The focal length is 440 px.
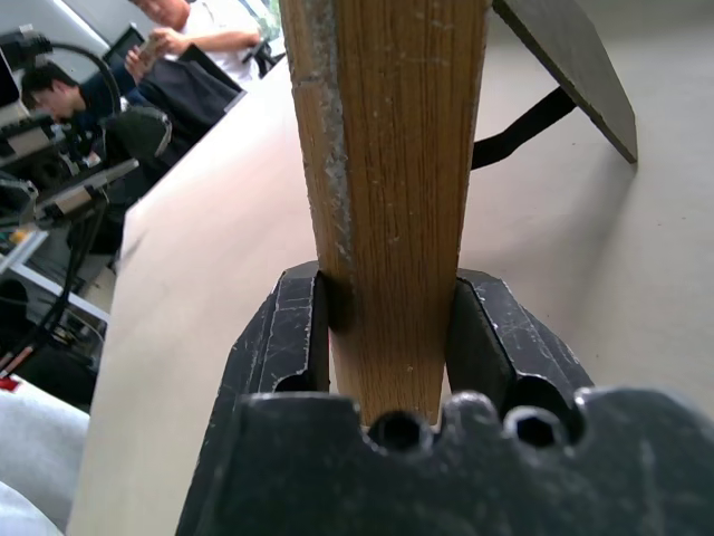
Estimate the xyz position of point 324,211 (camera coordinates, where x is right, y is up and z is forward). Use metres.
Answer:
(-0.005, 0.010, 0.078)

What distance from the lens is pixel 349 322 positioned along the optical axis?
0.304 ft

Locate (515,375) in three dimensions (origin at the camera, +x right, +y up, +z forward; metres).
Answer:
(0.024, -0.016, 0.064)

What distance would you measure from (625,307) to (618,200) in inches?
1.65

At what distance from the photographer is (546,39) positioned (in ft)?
0.335

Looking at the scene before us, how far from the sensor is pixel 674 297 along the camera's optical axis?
116mm

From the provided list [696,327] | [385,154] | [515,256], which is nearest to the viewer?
[385,154]

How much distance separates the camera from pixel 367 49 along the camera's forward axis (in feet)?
0.211

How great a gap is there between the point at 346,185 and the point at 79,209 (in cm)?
24.7

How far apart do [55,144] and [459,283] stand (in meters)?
0.264

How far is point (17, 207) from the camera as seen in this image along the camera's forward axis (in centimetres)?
24.1

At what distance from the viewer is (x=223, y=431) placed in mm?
64

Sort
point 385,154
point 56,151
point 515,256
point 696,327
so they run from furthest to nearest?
point 56,151
point 515,256
point 696,327
point 385,154

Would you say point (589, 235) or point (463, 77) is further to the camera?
point (589, 235)

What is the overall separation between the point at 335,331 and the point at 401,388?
0.024m

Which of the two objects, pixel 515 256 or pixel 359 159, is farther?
pixel 515 256

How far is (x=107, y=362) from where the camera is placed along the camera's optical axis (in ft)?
1.113

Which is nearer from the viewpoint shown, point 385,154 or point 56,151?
point 385,154

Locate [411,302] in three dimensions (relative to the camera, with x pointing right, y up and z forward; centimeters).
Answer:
(1.2, -0.7, 8.9)

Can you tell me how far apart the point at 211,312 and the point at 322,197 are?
22.0 centimetres

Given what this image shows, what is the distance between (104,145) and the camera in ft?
0.858

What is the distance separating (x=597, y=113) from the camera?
123mm
